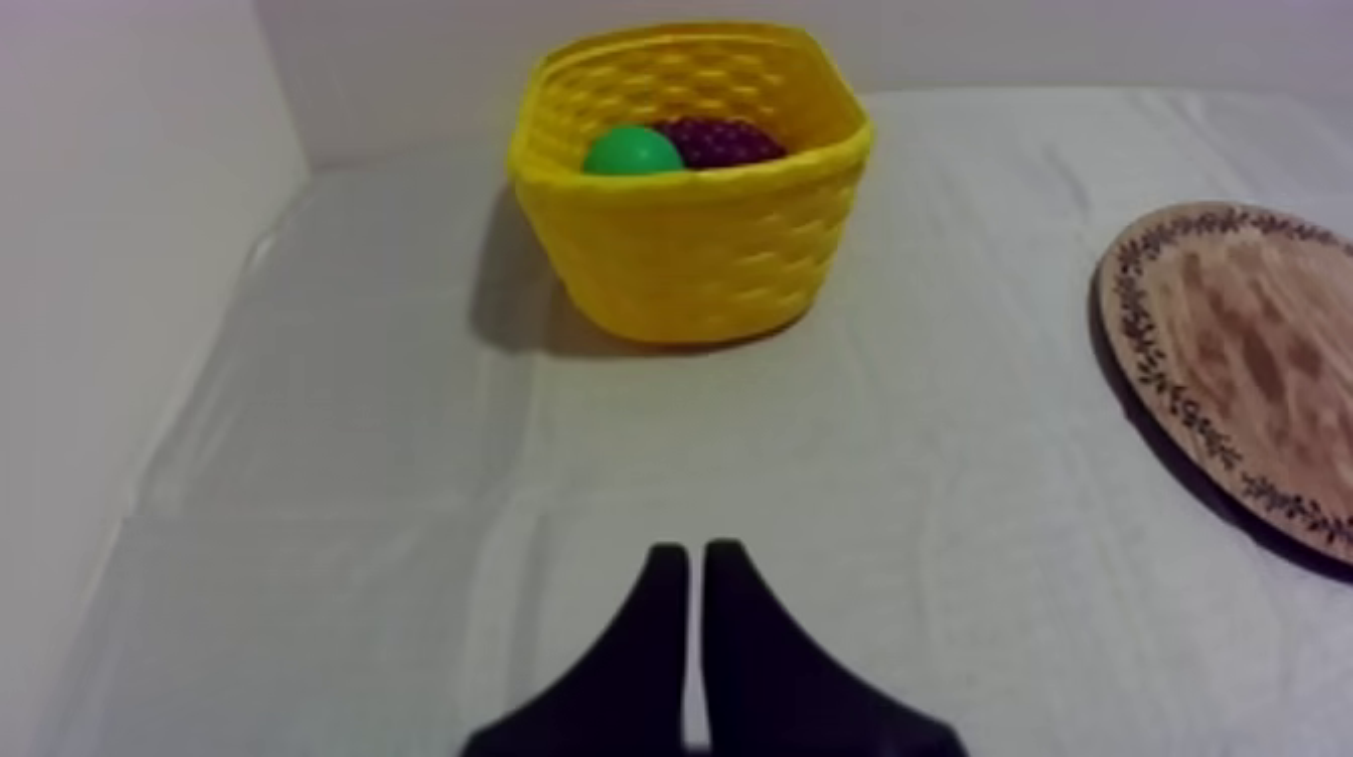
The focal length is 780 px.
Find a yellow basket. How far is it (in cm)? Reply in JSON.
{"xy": [695, 262], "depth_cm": 37.9}
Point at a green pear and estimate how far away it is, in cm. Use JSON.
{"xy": [635, 149], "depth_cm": 45.7}
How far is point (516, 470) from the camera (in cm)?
38.1
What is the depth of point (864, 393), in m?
0.39
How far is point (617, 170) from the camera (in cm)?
45.0
